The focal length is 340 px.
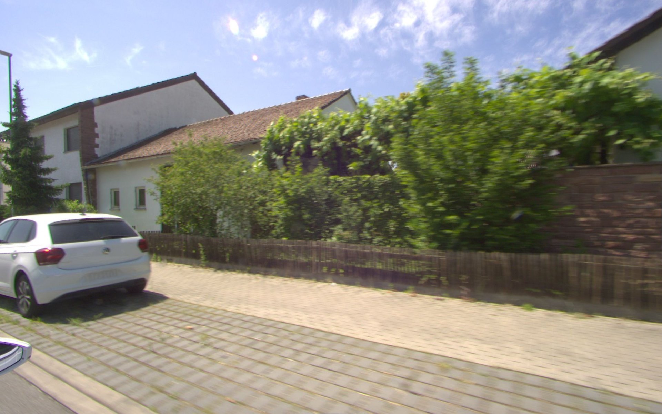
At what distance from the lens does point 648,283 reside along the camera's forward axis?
419 centimetres

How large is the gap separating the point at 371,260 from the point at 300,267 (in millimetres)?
1644

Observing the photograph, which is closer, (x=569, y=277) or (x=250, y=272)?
(x=569, y=277)

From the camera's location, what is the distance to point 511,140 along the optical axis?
18.6 feet

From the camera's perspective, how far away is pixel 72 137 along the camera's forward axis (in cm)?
1895

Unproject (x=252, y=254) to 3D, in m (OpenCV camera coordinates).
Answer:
(-1.82, 0.91, 7.75)

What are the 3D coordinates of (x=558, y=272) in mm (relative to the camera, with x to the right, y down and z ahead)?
(3161, 794, 4708)

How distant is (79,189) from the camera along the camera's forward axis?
61.6ft

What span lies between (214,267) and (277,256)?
2.02 metres

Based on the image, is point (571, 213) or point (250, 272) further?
point (250, 272)

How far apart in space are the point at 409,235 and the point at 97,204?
1681cm

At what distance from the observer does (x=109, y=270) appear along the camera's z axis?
526 centimetres

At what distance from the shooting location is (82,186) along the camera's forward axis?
1850 cm

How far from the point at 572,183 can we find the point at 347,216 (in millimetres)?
4620

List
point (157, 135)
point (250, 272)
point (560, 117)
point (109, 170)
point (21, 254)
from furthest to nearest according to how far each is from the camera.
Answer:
point (157, 135) → point (109, 170) → point (250, 272) → point (560, 117) → point (21, 254)

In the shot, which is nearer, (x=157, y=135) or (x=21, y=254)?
(x=21, y=254)

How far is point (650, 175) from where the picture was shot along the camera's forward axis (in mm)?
5549

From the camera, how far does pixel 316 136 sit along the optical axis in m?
9.40

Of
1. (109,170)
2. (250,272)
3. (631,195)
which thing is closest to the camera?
(631,195)

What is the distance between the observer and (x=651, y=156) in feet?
20.6

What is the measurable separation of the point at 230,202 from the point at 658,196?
839 cm

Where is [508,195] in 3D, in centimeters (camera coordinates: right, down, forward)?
(274, -26, 525)

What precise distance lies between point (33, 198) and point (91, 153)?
3.56 metres
